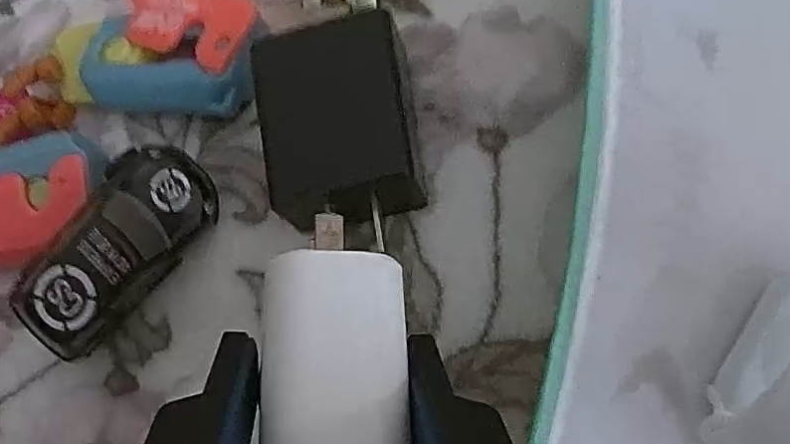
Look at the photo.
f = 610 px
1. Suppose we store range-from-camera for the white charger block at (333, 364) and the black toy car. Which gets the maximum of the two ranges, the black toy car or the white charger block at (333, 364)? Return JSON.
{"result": "the black toy car"}
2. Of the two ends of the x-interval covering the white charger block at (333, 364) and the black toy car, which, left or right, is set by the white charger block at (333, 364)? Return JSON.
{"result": "right"}
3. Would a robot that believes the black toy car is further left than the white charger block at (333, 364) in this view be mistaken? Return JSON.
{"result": "no"}
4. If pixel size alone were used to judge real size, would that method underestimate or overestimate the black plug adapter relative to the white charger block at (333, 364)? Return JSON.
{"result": "underestimate"}
